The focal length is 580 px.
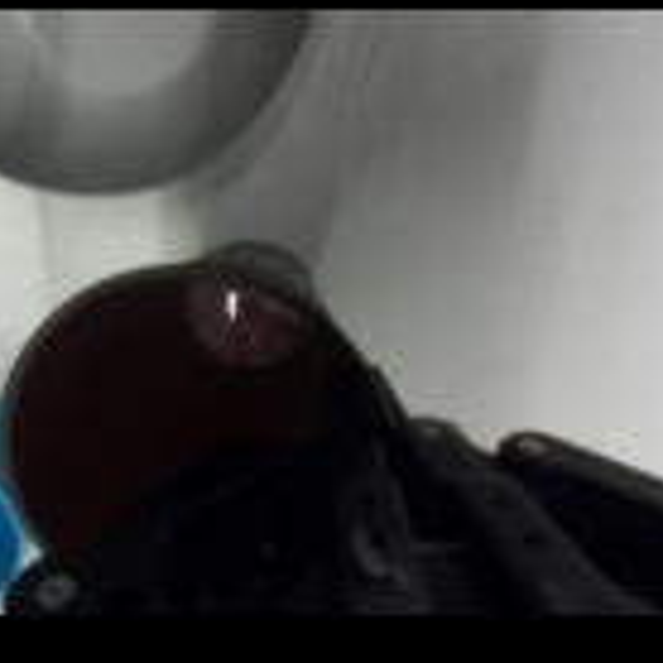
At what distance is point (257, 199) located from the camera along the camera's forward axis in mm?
281

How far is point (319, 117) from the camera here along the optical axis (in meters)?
0.271

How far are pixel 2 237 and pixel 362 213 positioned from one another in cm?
18.3

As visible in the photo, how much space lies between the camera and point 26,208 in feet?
0.898

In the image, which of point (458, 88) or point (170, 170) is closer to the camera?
point (170, 170)

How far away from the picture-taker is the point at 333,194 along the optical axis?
0.927 feet

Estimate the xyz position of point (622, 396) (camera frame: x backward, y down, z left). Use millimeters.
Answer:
(-326, 34, -149)

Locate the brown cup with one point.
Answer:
(160, 405)

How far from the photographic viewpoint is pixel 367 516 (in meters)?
0.087

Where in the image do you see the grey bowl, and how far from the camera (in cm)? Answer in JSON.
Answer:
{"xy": [79, 88], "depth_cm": 25.2}

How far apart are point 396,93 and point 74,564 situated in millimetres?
246

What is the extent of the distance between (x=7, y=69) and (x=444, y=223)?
8.38 inches

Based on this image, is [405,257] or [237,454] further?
[405,257]

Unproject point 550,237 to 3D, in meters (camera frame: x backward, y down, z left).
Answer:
(-0.297, -0.046, -0.104)

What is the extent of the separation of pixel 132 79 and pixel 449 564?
248 mm

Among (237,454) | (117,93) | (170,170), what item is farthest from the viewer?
(117,93)

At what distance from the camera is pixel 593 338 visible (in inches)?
12.38

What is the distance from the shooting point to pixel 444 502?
0.101m

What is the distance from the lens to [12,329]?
29.2 cm
